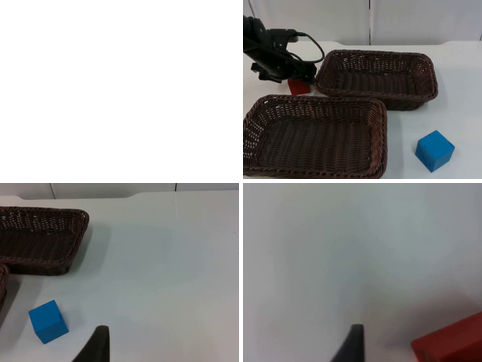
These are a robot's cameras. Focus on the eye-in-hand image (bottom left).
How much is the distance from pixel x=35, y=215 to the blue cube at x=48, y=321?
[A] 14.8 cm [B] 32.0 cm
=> [B]
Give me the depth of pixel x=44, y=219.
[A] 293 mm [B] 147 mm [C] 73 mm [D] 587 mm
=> [D]
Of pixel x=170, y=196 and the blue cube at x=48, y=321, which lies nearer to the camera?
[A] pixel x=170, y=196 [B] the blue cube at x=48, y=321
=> [B]
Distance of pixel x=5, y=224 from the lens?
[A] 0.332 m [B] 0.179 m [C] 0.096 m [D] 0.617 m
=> [D]
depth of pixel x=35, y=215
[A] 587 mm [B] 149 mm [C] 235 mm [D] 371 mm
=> [A]
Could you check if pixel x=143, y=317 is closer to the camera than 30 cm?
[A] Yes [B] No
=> [B]
